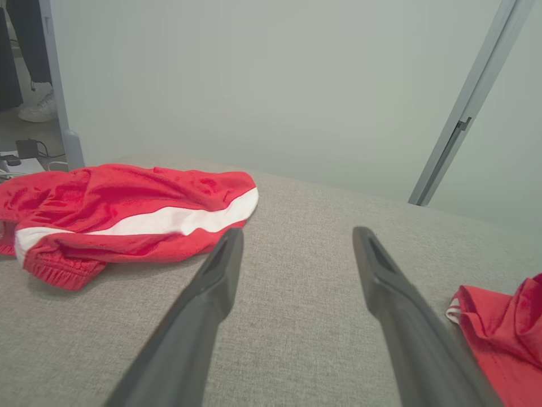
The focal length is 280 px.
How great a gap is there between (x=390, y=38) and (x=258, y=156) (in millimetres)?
430

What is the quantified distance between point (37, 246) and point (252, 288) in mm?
157

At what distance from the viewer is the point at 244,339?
211 mm

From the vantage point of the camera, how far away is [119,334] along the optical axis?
20.6 cm

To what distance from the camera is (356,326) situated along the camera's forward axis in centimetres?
22.8

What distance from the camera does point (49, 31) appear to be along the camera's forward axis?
2.212 feet

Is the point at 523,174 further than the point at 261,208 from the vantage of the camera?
Yes

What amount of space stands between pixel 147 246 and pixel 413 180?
72.1cm

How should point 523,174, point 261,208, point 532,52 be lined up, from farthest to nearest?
point 523,174 > point 532,52 > point 261,208

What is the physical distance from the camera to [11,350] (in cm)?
19.1

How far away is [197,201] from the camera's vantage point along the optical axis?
32.2 cm

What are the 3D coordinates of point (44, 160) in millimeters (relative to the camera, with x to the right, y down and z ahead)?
(-959, -184, 1263)

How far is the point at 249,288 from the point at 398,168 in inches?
25.03

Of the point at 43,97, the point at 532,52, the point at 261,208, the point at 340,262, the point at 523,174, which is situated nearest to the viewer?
the point at 340,262

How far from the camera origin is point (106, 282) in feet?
0.787

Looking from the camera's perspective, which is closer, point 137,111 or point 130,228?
point 130,228

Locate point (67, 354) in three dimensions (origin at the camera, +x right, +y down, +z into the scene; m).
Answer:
(-0.132, 0.098, 0.192)

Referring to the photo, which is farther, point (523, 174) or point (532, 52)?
point (523, 174)

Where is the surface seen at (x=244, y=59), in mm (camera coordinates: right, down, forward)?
(-62, -337, 655)

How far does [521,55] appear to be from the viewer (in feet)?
1.837

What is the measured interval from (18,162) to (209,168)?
1180mm

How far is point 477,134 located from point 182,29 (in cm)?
77.0

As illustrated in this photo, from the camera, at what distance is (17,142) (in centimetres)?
119.8
